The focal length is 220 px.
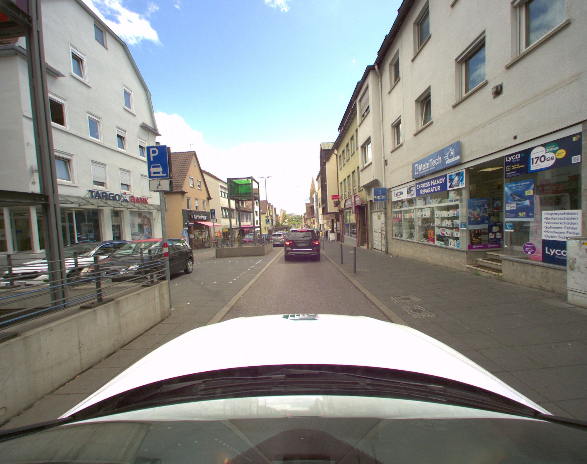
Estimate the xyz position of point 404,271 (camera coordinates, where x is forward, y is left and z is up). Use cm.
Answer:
(709, -345, -131)

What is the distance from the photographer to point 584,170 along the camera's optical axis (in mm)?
3550

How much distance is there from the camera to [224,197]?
3696cm

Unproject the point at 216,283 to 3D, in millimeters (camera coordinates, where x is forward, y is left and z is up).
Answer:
(6772, 2510, -1591)

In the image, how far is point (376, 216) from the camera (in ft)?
43.9

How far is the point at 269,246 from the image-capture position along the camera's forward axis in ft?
55.6

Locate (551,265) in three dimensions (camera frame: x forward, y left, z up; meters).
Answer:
(4.10, -4.74, -0.65)

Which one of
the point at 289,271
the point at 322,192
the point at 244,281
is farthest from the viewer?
the point at 322,192

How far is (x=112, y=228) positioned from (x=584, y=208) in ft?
66.5

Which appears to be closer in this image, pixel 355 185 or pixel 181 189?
pixel 355 185

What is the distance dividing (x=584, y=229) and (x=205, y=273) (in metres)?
9.76

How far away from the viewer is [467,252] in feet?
20.3

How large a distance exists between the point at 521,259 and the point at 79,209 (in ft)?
62.5

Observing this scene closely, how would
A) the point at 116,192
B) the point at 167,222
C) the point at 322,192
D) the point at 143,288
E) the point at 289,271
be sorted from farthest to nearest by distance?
the point at 322,192
the point at 167,222
the point at 116,192
the point at 289,271
the point at 143,288

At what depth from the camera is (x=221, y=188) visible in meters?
36.3

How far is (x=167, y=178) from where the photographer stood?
172 inches

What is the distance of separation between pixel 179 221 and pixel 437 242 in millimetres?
23587

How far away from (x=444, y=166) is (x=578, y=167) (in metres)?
3.27

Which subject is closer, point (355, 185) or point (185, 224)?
point (355, 185)

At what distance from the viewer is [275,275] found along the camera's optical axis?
787 cm

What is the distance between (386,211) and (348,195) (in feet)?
28.6

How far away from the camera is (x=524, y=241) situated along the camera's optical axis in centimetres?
458

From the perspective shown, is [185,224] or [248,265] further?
[185,224]
